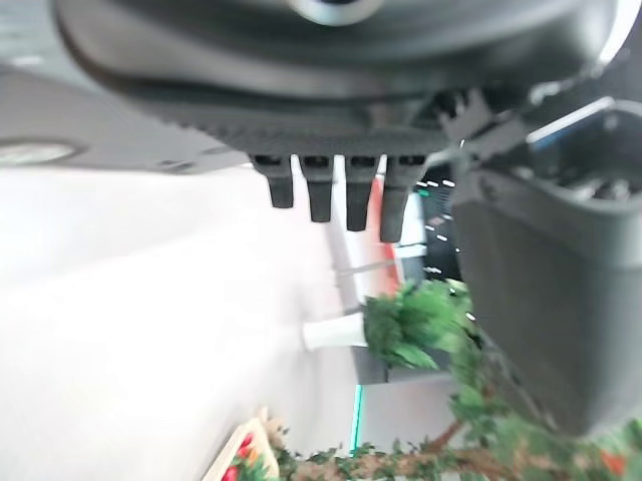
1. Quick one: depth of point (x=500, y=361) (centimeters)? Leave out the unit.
8.9
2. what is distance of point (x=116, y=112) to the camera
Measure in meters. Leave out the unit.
0.517
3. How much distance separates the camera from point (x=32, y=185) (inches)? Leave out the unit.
26.1
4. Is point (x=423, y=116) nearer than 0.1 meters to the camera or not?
yes
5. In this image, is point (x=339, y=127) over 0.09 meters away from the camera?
no
